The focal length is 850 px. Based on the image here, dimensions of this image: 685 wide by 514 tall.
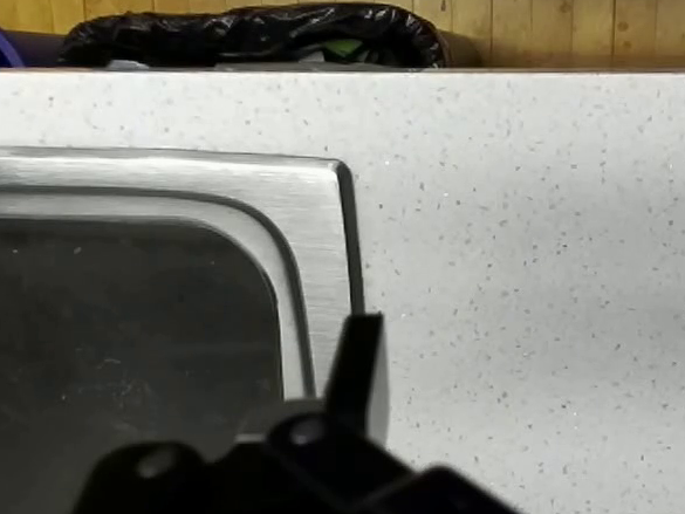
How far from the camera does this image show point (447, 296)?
0.438 m

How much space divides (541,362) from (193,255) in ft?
0.686

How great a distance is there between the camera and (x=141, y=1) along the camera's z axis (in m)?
1.402

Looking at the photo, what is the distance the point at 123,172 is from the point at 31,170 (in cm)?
5.4

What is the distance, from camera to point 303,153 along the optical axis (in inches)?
17.33

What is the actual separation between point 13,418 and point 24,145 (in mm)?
251

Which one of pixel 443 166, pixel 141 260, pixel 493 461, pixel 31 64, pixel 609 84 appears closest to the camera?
pixel 609 84

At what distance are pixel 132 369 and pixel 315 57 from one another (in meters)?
0.387

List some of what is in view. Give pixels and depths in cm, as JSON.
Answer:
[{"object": "steel double sink", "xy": [231, 176], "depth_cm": 45.2}]

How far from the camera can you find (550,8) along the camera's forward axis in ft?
3.946

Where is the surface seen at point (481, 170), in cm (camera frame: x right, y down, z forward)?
(6.9, -4.3, 41.5)

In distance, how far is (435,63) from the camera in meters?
0.773

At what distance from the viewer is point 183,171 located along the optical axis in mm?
458

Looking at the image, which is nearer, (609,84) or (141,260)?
(609,84)

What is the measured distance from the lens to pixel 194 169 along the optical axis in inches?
17.94

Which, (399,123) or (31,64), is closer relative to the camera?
(399,123)

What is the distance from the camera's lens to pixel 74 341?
609 millimetres

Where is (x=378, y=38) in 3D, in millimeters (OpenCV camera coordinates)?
(35, -204, 795)
